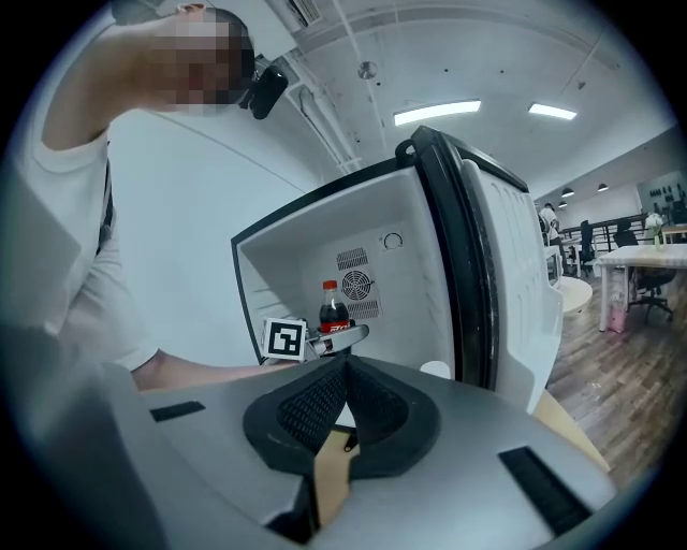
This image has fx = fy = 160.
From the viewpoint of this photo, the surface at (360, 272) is 433 mm away.
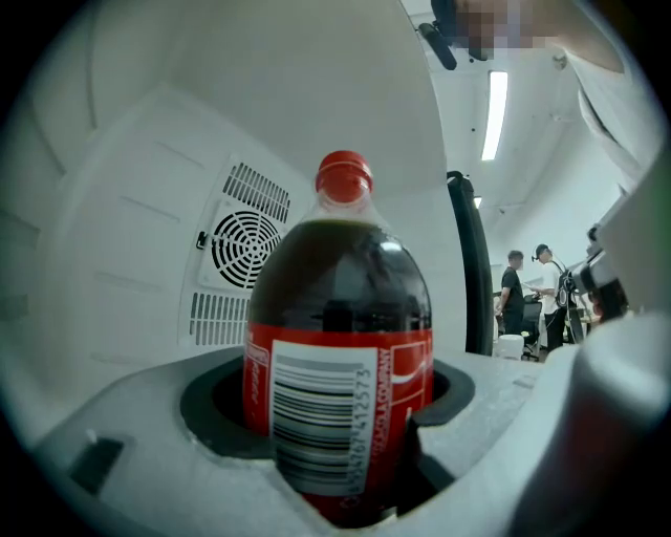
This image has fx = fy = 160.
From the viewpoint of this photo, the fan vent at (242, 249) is 146 mm away.
